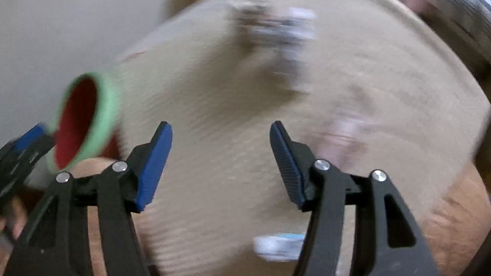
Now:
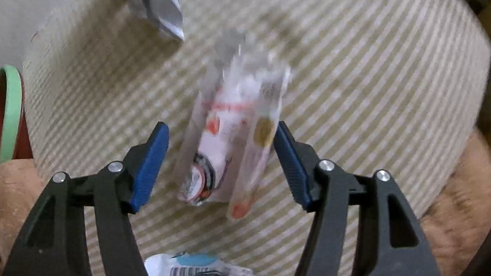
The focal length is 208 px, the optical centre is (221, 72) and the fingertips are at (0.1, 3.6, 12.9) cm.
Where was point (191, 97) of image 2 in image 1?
[303, 135]
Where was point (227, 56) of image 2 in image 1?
[327, 109]
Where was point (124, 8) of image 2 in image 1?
[249, 60]
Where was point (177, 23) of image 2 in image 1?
[296, 80]
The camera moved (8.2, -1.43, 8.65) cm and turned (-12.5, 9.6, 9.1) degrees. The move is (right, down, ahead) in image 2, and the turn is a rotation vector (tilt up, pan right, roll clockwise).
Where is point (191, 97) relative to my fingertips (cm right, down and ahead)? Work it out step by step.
Match in image 1: (303, 135)
Lens distortion: too large to triangulate
Depth by eye ≈ 14.2 cm
Right of the camera = (x - centre x) * depth / focal length = (191 - 221) * 14.2 / 208 = -2.0 cm
Down from the camera = (y - centre y) * depth / focal length = (97 - 72) * 14.2 / 208 = 1.7 cm
From the fingertips = (right, down, depth) - fingertips = (-2.0, 1.7, 14.2) - (0.1, 3.6, 12.9) = (-2.1, -1.9, 1.3) cm
If I closed now, would that point be between the fingertips? no
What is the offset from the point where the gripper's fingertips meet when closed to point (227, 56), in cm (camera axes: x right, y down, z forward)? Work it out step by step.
Match in image 1: (327, 109)
Lens distortion: too large to triangulate
Depth by eye ≈ 13.6 cm
Right of the camera = (x - centre x) * depth / focal length = (227 - 221) * 13.6 / 208 = 0.4 cm
Down from the camera = (y - centre y) * depth / focal length = (56 - 72) * 13.6 / 208 = -1.0 cm
From the fingertips = (right, down, depth) - fingertips = (0.4, -1.0, 13.6) - (0.1, 3.6, 12.9) = (0.3, -4.6, 0.7) cm
If I closed now, would that point be between the fingertips? no
